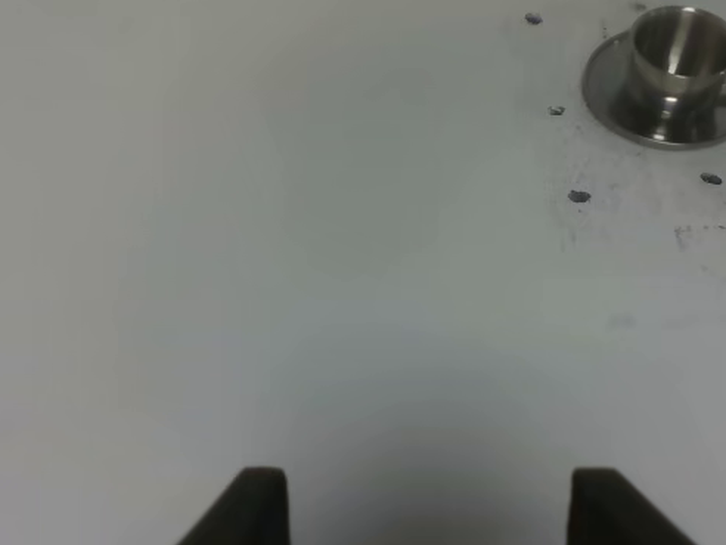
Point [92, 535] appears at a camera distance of 38 centimeters.
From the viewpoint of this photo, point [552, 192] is 47 centimeters away.
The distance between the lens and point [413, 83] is 52 centimeters.
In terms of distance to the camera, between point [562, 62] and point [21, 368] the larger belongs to point [562, 62].
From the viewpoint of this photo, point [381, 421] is 40 centimeters away.
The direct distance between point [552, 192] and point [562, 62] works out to 10 centimeters.
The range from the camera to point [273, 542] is 11 centimeters.
